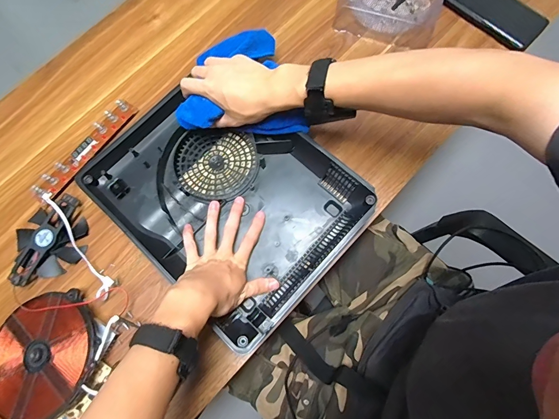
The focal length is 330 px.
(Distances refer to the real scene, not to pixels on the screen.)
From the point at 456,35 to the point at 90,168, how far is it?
0.627 m

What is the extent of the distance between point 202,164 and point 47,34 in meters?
1.973

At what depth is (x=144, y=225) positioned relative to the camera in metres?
0.476

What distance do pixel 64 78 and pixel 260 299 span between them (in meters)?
0.510

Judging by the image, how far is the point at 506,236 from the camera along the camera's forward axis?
544 millimetres

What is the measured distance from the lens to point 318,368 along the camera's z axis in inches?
23.85

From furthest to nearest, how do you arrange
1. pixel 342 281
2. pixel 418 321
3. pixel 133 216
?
pixel 342 281 → pixel 418 321 → pixel 133 216

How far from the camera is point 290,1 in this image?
60.7 cm

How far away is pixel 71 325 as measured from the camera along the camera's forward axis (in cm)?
44.5

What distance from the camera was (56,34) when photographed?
1.854m

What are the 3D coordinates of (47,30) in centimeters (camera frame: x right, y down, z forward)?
(-127.2, -97.9, 183.3)

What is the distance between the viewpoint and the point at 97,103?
0.570m

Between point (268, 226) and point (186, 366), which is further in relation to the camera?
point (268, 226)

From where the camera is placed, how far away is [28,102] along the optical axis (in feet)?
1.882

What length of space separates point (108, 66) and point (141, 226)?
12.37 inches

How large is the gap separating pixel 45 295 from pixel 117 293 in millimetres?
96

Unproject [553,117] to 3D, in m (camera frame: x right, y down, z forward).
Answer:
(0.225, -0.075, 0.274)

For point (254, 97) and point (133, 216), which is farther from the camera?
point (133, 216)

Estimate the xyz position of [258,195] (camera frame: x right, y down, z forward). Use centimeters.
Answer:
(-3.1, -2.1, 49.1)

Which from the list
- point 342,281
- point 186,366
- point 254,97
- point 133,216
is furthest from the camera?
point 342,281

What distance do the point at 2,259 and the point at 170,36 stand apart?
1.493ft

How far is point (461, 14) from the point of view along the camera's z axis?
0.579m

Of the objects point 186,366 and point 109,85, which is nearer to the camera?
point 186,366
